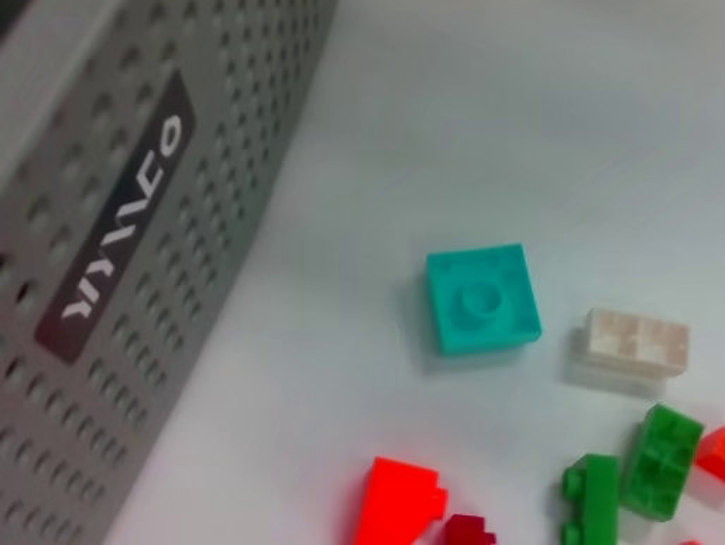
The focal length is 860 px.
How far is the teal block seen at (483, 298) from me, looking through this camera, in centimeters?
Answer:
It's roughly 27.1 cm from the lens.
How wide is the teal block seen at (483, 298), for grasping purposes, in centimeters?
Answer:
It measures about 3.3 cm.
